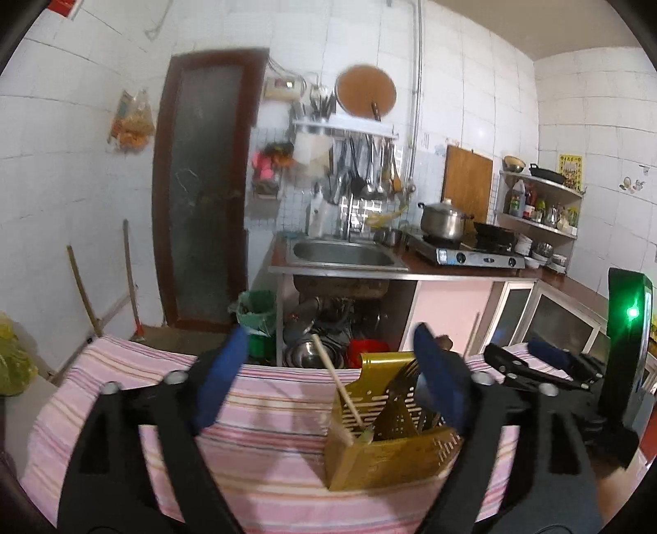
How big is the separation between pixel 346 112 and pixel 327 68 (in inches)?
12.27

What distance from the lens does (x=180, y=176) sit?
1.275m

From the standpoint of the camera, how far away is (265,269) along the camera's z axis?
1.505 m

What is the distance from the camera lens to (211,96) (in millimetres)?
1147

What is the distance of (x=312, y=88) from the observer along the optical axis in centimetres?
119.0

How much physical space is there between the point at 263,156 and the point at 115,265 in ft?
3.788

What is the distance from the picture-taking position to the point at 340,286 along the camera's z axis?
106.3cm

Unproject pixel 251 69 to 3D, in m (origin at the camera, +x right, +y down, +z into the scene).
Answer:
(-0.445, -1.120, 1.115)

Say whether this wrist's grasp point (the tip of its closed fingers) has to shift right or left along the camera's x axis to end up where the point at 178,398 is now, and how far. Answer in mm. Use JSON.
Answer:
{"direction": "left", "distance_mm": 55}

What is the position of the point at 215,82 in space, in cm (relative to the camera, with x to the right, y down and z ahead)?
(-67.1, -106.5, 111.8)

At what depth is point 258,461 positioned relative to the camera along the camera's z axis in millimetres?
235

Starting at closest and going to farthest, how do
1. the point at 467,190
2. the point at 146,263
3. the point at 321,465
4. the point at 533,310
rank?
the point at 321,465
the point at 533,310
the point at 146,263
the point at 467,190

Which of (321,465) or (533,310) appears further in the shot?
(533,310)

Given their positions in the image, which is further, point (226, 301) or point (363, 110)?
point (226, 301)

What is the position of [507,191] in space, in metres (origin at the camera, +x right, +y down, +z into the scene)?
(1.389, -0.546, 1.554)

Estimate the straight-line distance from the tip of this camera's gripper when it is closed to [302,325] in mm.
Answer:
1318

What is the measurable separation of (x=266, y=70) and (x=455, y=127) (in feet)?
4.126

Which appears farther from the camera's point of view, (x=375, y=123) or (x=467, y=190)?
(x=467, y=190)

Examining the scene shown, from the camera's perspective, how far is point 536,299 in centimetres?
114.8

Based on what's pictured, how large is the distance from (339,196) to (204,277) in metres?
0.986

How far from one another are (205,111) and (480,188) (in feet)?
6.130

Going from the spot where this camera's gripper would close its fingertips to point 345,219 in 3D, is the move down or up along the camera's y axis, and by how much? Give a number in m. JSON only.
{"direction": "up", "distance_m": 0.275}

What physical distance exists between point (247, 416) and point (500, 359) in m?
0.326

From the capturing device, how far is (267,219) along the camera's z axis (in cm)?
141.4

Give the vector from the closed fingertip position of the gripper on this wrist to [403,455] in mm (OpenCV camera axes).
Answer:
(73, 153, 55)

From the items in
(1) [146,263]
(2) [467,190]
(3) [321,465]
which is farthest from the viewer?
(2) [467,190]

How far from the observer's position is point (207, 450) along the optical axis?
22.9 cm
